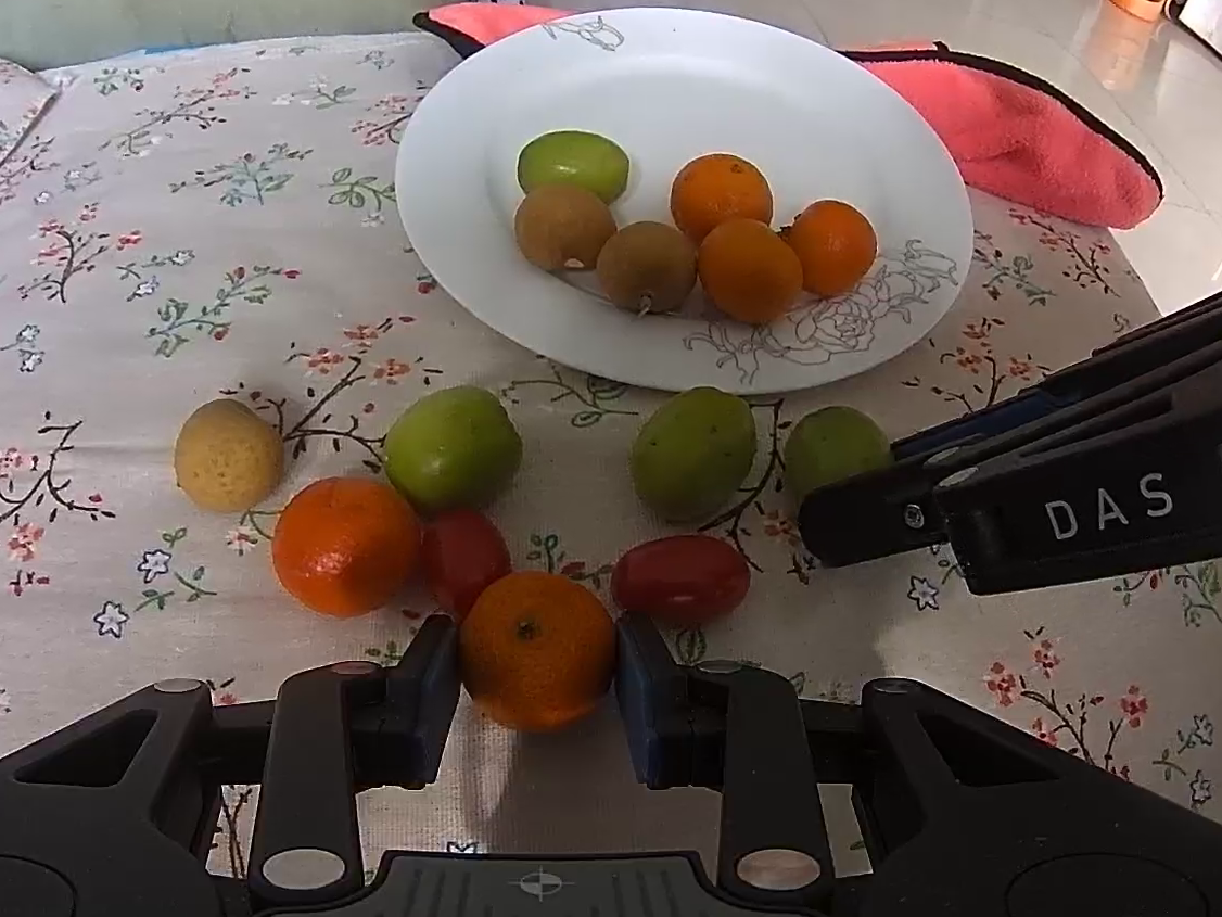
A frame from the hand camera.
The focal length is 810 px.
> Length of the red fruit located at [682, 580]? Answer in m. A rough figure will do.
Roughly 0.03 metres at its longest.
> How broad is the red fruit located at [682, 580]? Answer in m. A rough figure will do.
roughly 0.02 metres
> Tell me: the red fruit located at [682, 580] or the tangerine located at [538, 650], which is nearer the camera?
The tangerine, I think.
